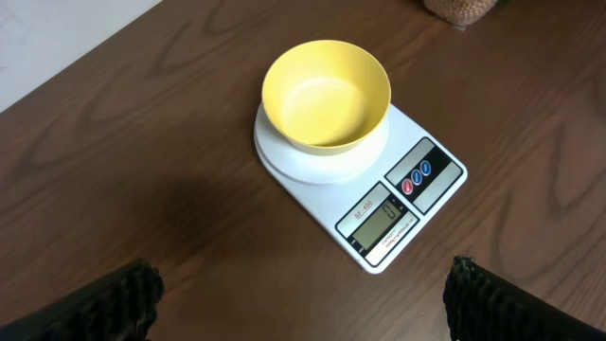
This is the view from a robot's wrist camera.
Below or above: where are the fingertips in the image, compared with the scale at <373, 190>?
Below
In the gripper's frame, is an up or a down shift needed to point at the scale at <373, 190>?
Down
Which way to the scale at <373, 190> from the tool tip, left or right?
Right
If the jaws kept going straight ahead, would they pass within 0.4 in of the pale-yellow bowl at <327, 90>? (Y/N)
N
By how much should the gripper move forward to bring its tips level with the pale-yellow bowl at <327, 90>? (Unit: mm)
266 mm
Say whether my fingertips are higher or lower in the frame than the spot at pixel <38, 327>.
Higher
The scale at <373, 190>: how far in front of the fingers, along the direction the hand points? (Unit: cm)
20.0 cm
